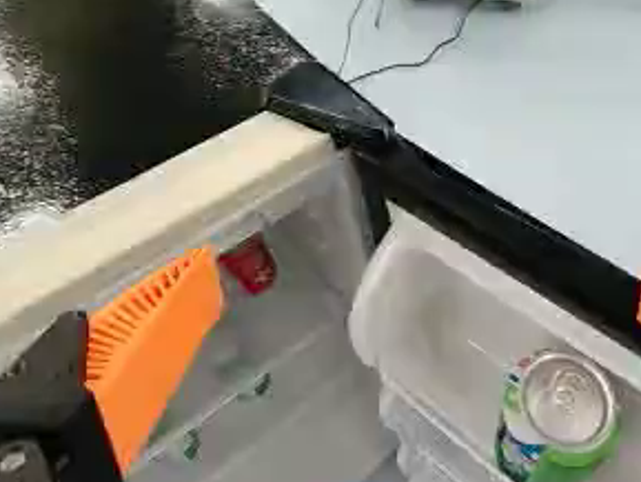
Operator: What depth would a depth sensor at the camera report for the green can located at 553,420 (cm)? Leave out the unit.
Robot: 28.6
Operator: Which is farther away in this picture, the point at 617,9 or the point at 187,238?
Robot: point at 617,9
Operator: For the log: distance between the point at 187,238 and the green can located at 553,420 (cm)? Leave out the unit.
Robot: 23.5
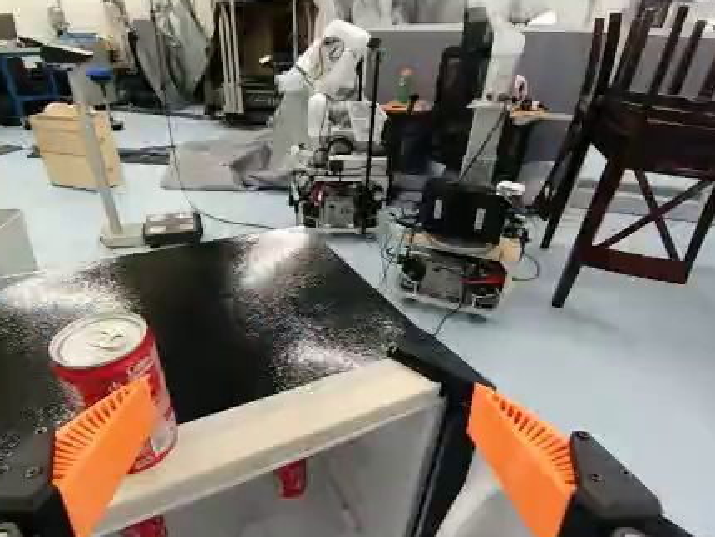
Operator: What depth would a depth sensor at the camera report for the point at 569,273 (cm)? Leave out the unit.
Robot: 192.9
Operator: Which is farther away in this picture, the point at 325,125 or the point at 662,311?
Robot: point at 325,125
Operator: For the log: distance between the point at 255,39 and the point at 662,311 (cm)? Leave out the unit.
Robot: 498.1
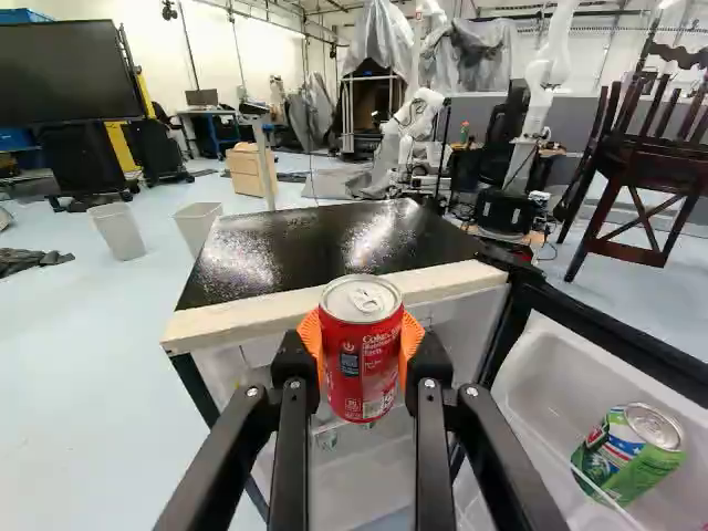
Operator: What depth would a depth sensor at the camera report for the red can located at 362,382 (cm)? Leave out the unit.
Robot: 18.5
Operator: Which is farther away in this picture, the fridge located at 332,249 or the green can located at 631,451?
Robot: fridge
Operator: For the log: distance between the green can located at 631,451 and the red can located at 362,382 (cm)? Leave out the unit.
Robot: 27.9
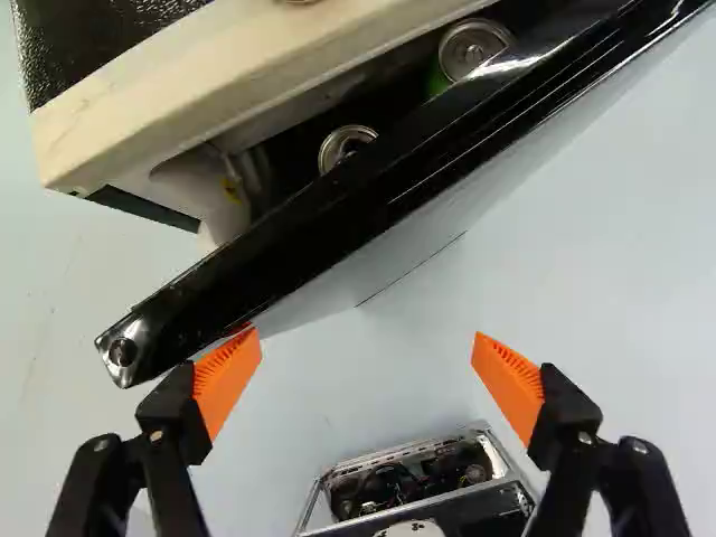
Operator: What depth would a depth sensor at the camera report for the point at 255,69 (cm)? Leave out the unit.
Robot: 14.2
Operator: Which is farther away in this picture, the point at 604,297 or the point at 93,521?
Robot: point at 604,297
Operator: For the log: distance between the point at 662,304 and the point at 537,471 (cm)? Leave out the unit.
Robot: 66.8
